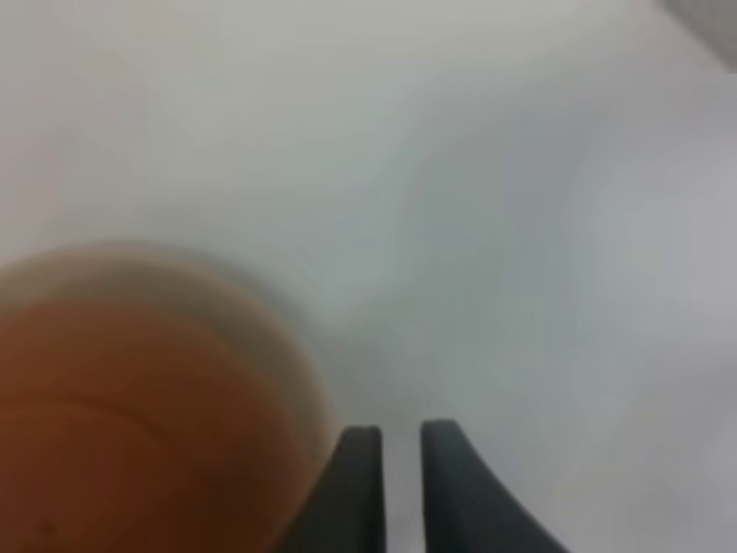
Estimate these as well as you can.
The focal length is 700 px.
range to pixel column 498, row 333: 0.199 metres.
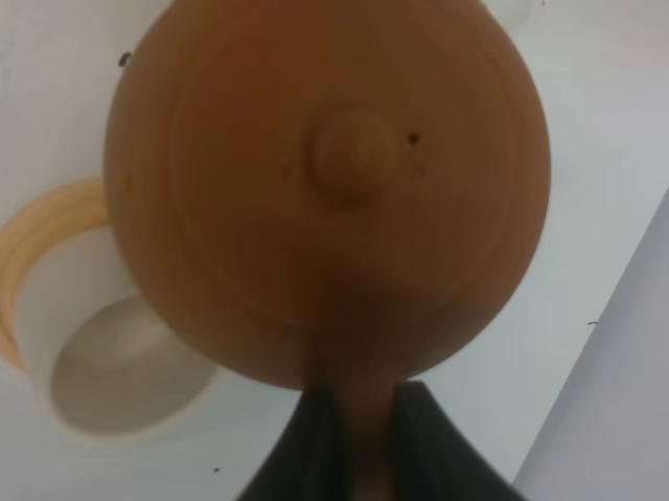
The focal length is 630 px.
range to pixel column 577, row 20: 0.290 metres.
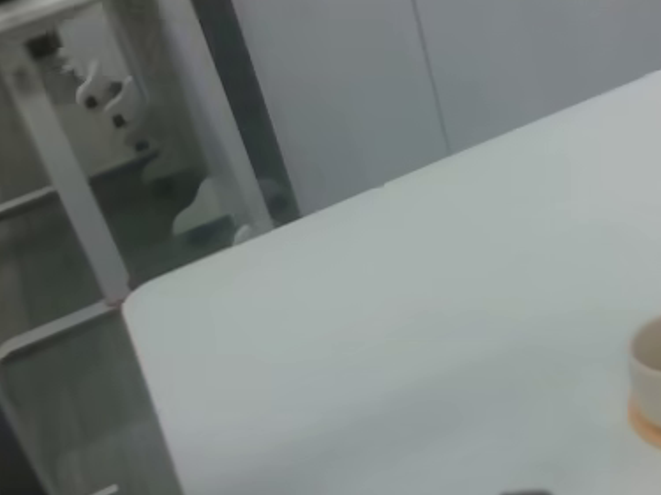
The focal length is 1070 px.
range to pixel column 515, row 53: 1.228 metres.
